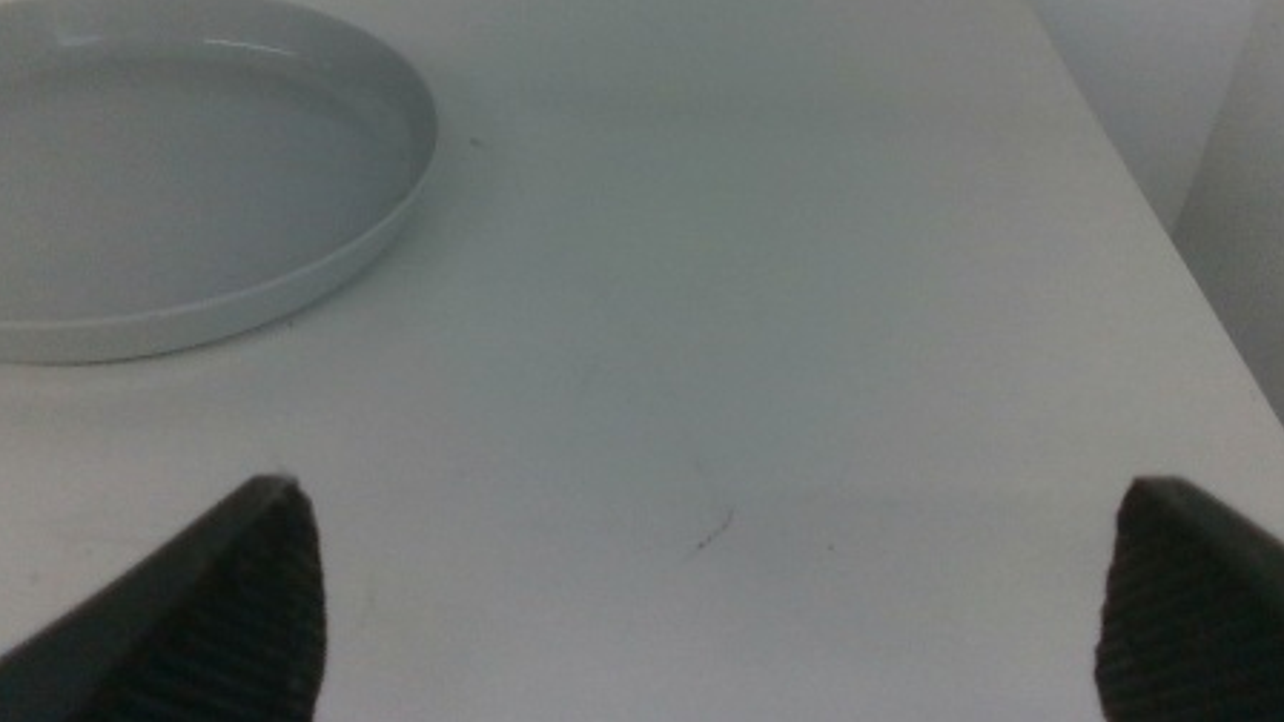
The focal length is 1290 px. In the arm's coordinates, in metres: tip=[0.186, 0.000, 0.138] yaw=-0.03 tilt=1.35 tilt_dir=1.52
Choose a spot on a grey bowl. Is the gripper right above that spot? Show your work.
Grey bowl: at (96, 199)
Going straight down, the gripper lands: below the image
Gap right in the image ≈ -0.163 m
Gap up in the image ≈ 0.245 m
Image right, in the arm's axes = (cos(yaw), sin(yaw)) = (cos(-0.03), sin(-0.03)) = (1.000, -0.030)
Image up, in the arm's axes = (-sin(yaw), cos(yaw)) = (0.030, 1.000)
Move = gap right * image right + gap up * image up = -0.163 * (1.000, -0.030) + 0.245 * (0.030, 1.000) = (-0.156, 0.250) m
Goal = tip + move = (0.186, 0.000) + (-0.156, 0.250) = (0.030, 0.250) m
Distance to move = sqrt((-0.156)^2 + 0.250^2) = 0.295 m
Lined up (within 0.02 m)? 0.295 >= 0.02, so no
